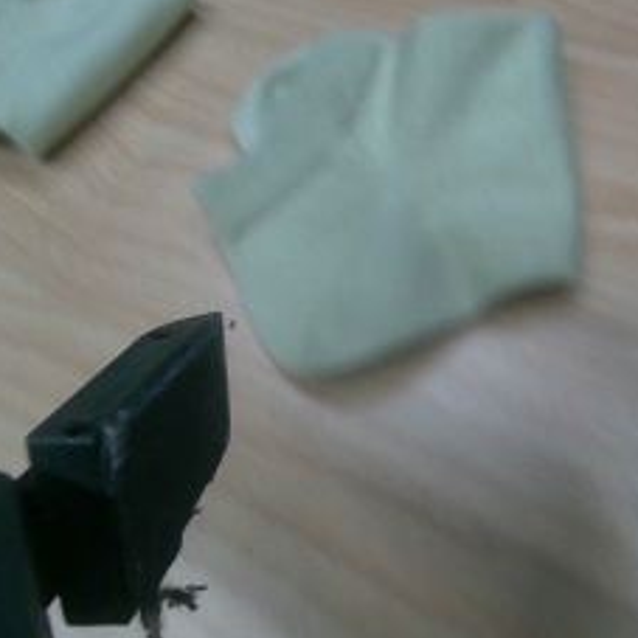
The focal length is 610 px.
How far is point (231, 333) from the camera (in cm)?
15.2
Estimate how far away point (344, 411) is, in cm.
13.9
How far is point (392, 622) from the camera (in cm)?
11.8
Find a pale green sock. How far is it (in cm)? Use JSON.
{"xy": [392, 203], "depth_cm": 16.5}
